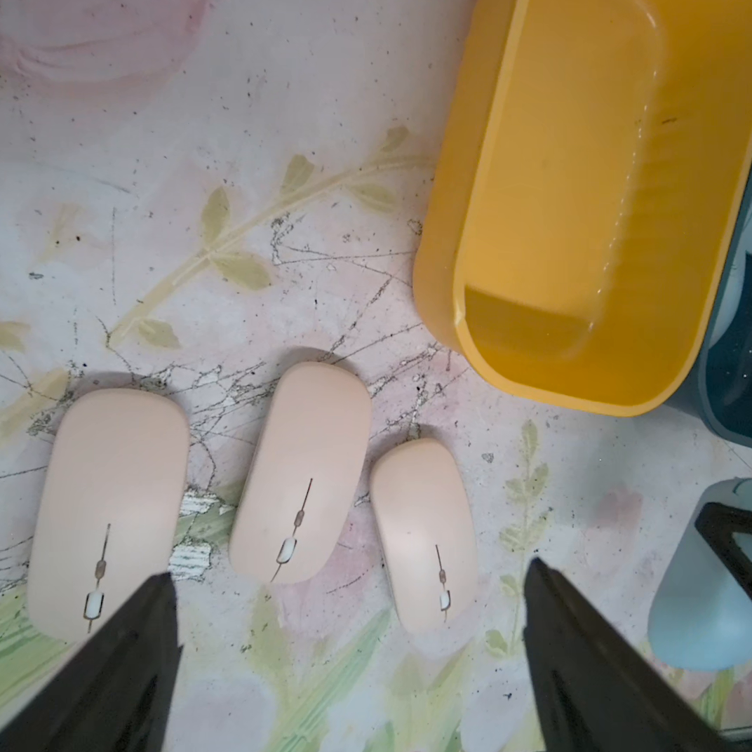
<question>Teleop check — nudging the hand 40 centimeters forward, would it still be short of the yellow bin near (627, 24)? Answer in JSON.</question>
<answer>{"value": false}</answer>
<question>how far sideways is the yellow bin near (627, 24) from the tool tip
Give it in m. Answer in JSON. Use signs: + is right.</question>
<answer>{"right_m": 0.166}</answer>
